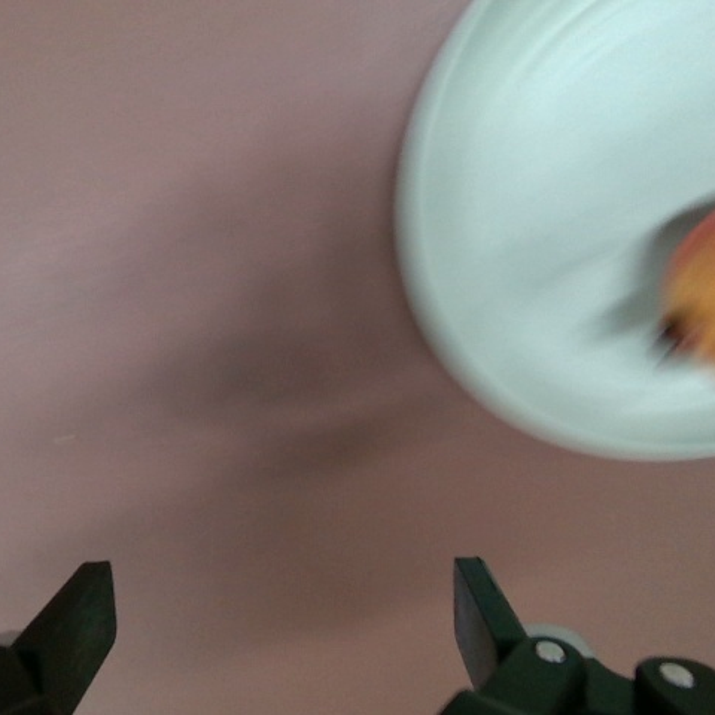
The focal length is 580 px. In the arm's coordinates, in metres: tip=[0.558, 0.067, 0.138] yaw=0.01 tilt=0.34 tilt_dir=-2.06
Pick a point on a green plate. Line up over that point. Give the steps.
Green plate: at (541, 225)
Spot straight below the gripper: (343, 369)
Offset right in the picture ≈ 0.085 m
Offset up in the picture ≈ 0.073 m
Picture right, in the arm's axes = (cos(yaw), sin(yaw)) = (cos(0.01), sin(0.01)) = (1.000, 0.010)
Picture up, in the arm's axes = (-sin(yaw), cos(yaw)) = (-0.010, 1.000)
Move = offset right · picture right + offset up · picture up = 0.085 · (1.000, 0.010) + 0.073 · (-0.010, 1.000) = (0.084, 0.074) m
Goal = tip + move = (0.558, 0.067) + (0.084, 0.074) = (0.642, 0.141) m
Length of the move = √(0.084² + 0.074²) = 0.112 m
Lined up before moving (within 0.02 m)? 0.112 ≥ 0.02, so no
